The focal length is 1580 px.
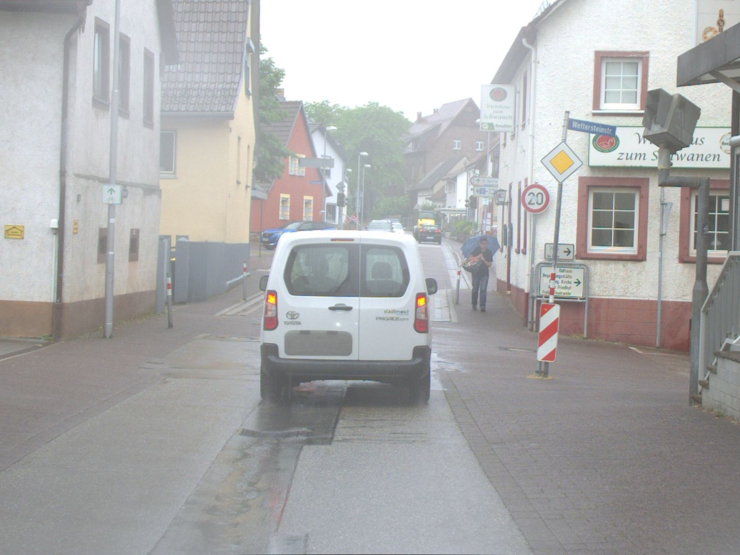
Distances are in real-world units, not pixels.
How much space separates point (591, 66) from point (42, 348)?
45.4 ft

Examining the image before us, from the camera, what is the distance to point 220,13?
4169 cm

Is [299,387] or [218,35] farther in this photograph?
[218,35]

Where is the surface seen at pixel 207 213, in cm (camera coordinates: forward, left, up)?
(3981, 407, 159)

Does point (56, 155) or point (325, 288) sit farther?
point (56, 155)

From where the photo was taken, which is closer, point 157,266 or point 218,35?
point 157,266

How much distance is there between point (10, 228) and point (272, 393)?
949 centimetres

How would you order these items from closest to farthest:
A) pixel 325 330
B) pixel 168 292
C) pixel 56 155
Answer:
pixel 325 330 → pixel 56 155 → pixel 168 292

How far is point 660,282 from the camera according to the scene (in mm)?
31085

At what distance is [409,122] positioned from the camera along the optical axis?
21055 millimetres

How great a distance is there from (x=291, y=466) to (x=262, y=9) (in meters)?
27.5

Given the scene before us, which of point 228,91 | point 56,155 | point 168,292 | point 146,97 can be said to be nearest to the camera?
point 56,155

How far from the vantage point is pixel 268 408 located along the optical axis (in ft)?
52.2

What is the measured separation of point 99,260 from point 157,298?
505 centimetres

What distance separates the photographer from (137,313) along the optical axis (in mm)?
27907

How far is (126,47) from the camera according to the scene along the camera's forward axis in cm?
2617

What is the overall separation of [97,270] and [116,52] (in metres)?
3.69

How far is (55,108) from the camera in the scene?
78.3 ft

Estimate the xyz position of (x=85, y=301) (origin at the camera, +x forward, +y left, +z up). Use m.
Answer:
(23.98, 4.31, -0.37)

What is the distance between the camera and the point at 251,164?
4259cm

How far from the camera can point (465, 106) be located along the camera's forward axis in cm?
2101

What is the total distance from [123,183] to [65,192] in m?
2.27

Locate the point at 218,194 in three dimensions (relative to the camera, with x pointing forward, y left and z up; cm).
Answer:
(3975, 382, 207)
